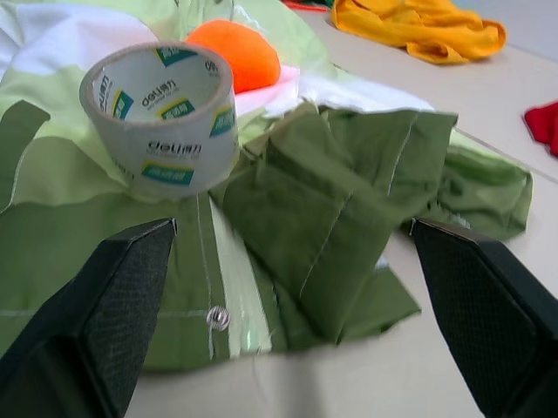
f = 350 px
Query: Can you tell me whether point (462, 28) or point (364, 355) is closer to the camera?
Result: point (364, 355)
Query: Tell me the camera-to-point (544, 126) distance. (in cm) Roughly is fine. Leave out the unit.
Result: 31
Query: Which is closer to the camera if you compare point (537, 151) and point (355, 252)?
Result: point (355, 252)
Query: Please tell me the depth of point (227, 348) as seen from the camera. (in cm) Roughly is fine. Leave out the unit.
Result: 14
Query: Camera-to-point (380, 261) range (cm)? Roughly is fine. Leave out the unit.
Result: 17
